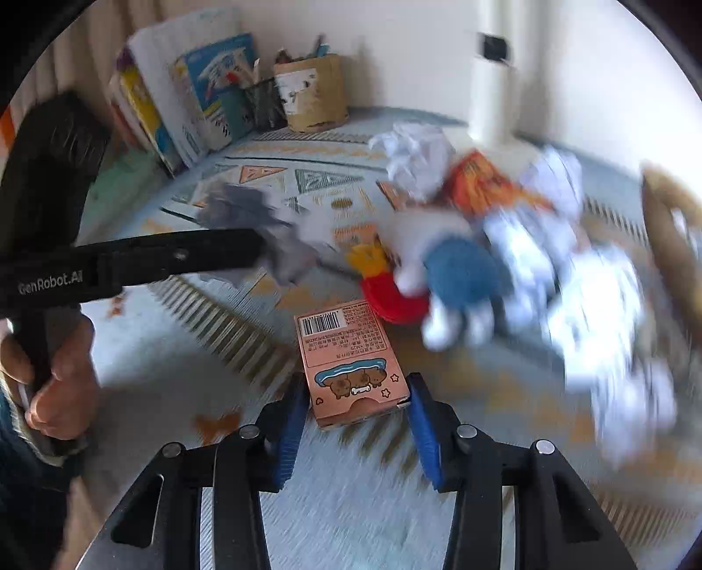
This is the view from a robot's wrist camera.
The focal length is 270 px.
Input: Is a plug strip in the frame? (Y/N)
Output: N
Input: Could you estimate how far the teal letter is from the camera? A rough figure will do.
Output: I'd need a view that shows the teal letter, and this one doesn't.
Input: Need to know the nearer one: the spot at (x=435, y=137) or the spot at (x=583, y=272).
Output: the spot at (x=583, y=272)
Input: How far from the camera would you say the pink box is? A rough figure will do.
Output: approx. 0.11 m
